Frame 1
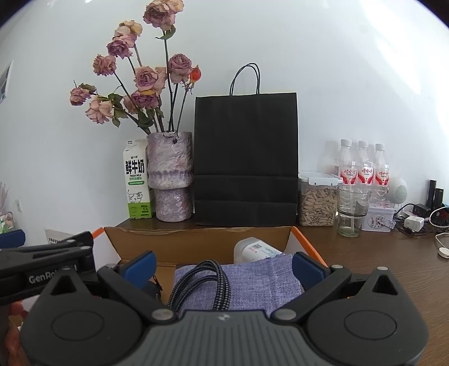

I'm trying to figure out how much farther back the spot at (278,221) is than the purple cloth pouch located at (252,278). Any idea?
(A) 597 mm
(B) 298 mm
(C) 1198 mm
B
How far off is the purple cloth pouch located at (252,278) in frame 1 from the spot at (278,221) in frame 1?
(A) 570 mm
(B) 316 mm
B
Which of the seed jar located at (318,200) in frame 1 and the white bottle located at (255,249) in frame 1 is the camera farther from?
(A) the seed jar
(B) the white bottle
A
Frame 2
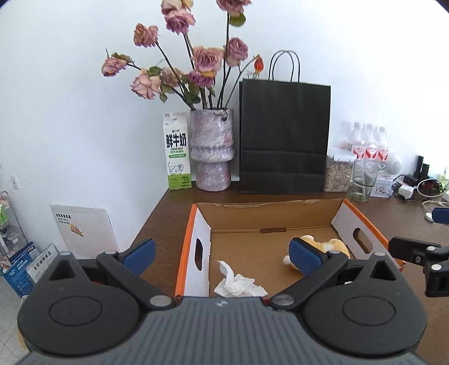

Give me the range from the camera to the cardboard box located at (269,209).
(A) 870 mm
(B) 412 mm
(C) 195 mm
B
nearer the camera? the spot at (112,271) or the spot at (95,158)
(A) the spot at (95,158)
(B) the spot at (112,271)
B
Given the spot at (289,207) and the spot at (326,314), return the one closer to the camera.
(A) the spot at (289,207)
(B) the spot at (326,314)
B
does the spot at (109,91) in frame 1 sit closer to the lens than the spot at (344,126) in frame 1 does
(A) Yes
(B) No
B
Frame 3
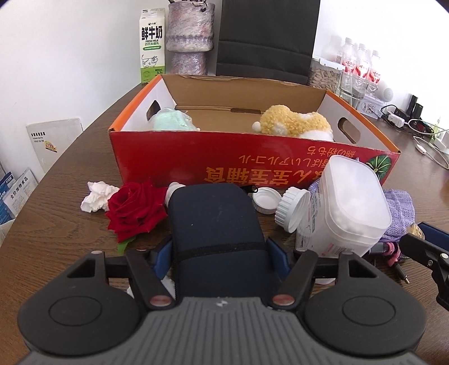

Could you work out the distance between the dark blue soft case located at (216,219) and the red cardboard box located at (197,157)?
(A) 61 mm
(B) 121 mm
A
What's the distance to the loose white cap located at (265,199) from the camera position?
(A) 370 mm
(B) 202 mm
B
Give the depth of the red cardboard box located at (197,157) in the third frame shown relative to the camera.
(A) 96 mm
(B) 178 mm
B
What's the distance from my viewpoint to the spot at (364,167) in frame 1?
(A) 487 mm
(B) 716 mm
A
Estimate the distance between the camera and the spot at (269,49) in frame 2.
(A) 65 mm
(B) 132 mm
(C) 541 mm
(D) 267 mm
C
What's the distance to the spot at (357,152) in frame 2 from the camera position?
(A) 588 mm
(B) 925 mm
A
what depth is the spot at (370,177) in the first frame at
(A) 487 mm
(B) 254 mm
A
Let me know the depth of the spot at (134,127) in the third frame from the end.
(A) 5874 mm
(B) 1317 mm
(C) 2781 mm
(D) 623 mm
D
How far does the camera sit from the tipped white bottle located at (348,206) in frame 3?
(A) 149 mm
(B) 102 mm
B
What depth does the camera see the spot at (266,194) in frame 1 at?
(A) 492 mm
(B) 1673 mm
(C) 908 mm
A
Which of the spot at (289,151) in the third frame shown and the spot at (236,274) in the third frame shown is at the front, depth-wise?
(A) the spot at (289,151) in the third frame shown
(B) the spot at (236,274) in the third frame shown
B
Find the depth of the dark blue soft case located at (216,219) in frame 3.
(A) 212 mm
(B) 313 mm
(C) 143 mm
C
